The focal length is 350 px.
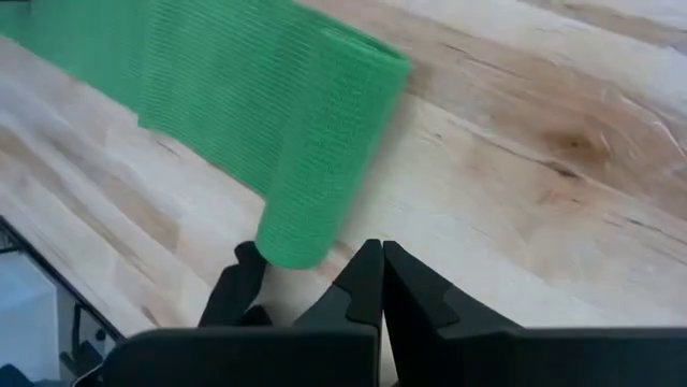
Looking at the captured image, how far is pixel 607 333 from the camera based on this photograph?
3.5 centimetres

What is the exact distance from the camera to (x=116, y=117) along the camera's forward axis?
0.831ft

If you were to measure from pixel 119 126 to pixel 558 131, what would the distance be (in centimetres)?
27.8

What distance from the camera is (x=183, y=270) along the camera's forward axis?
262 mm

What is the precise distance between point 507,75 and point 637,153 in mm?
51

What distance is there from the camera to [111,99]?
25.1cm

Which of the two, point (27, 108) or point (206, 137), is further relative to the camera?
point (27, 108)

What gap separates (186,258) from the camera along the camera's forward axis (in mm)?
256

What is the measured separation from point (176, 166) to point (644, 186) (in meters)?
0.248

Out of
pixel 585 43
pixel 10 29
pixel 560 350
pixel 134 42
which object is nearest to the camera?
pixel 560 350

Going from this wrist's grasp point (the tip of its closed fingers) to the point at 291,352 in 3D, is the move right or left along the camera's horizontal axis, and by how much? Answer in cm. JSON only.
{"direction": "left", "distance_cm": 1.6}

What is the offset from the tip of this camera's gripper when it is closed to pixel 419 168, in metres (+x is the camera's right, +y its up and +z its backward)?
(0.020, 0.030, -0.046)

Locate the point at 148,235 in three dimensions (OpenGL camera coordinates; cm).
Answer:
(-15.8, -3.2, -27.2)

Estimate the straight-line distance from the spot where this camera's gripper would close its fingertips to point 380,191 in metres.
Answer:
0.062

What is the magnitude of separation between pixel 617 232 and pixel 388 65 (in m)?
0.105

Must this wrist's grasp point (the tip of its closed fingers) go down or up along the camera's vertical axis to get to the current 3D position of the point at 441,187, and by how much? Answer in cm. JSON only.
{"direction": "up", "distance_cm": 2.2}

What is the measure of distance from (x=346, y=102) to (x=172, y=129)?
145 millimetres

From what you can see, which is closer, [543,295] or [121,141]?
[543,295]

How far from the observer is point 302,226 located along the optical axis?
167 mm

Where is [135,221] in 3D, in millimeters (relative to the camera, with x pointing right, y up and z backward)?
(-171, -22, -276)

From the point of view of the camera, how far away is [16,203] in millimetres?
379

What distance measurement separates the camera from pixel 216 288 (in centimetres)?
20.0

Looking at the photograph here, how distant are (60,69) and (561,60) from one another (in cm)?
34.2

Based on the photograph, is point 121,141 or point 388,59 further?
point 121,141

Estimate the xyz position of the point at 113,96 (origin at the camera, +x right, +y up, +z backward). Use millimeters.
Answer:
(-171, 71, -248)

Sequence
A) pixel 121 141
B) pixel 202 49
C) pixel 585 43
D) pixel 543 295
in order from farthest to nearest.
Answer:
pixel 121 141, pixel 202 49, pixel 543 295, pixel 585 43

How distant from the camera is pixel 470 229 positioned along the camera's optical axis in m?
0.152
